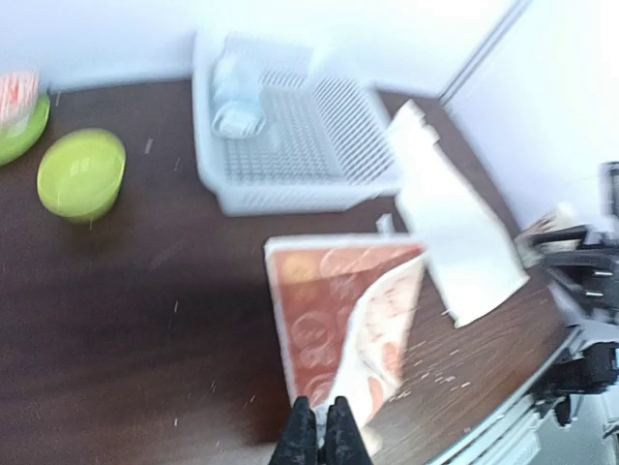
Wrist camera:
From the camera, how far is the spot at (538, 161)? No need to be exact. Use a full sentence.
The spot at (538, 161) appears at a camera distance of 660 mm.
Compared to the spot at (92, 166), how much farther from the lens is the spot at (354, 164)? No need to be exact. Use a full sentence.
Depth-wise, the spot at (354, 164) exceeds the spot at (92, 166) by 138 mm.
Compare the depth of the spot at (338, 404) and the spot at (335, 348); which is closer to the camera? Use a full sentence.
Between the spot at (335, 348) and the spot at (338, 404), the nearer to the camera turns out to be the spot at (338, 404).
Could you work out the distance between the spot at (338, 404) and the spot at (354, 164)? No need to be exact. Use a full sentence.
The vector from the spot at (338, 404) to the spot at (354, 164) has a length of 435 mm.
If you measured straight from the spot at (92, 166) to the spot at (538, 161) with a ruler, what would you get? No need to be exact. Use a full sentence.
The 3D distance between the spot at (92, 166) and the spot at (538, 161) comes to 900 mm.
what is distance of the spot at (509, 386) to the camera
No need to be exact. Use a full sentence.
Looking through the camera, the spot at (509, 386) is about 447 mm away.
